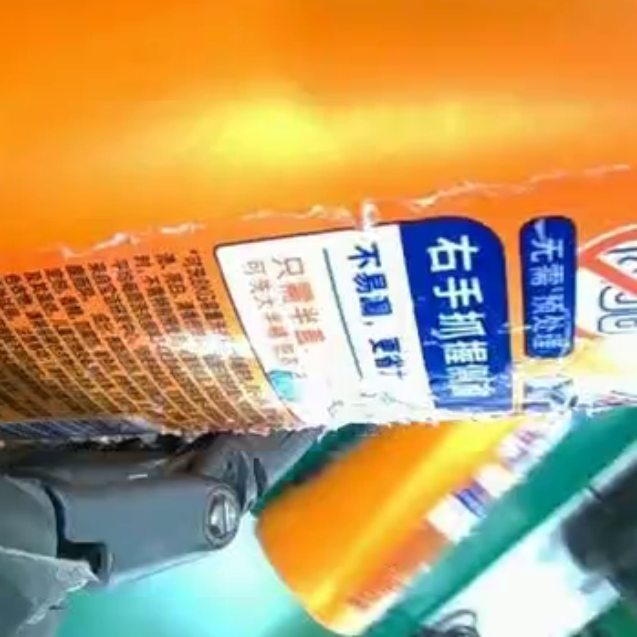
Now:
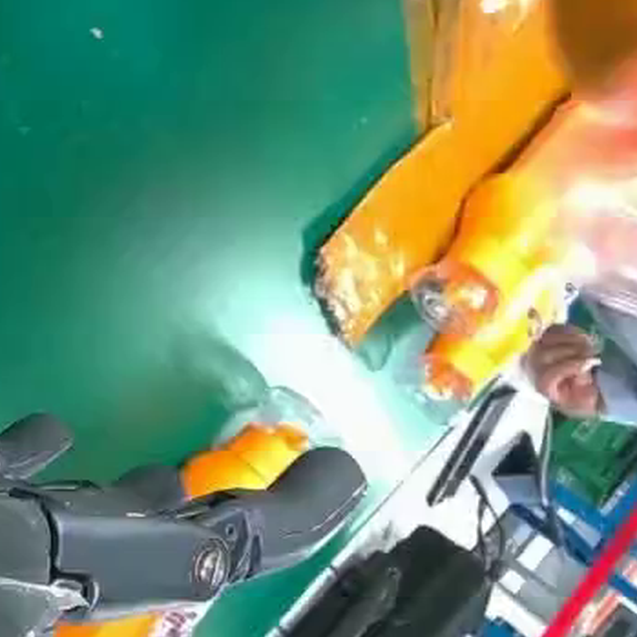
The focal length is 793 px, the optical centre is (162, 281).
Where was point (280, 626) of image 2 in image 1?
[592, 488]
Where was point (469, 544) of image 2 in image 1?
out of view
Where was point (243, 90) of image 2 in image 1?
out of view
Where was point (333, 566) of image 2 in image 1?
out of view
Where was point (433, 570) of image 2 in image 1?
out of view
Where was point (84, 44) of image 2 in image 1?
out of view
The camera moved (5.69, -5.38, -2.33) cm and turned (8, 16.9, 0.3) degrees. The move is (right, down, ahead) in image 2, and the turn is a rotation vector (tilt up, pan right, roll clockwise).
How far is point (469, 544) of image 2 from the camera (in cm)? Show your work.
Same point in image 1: out of view, so can't triangulate
Estimated depth ≈ 115.4 cm
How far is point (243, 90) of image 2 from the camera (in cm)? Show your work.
Same point in image 1: out of view, so can't triangulate
Estimated depth ≈ 35.7 cm
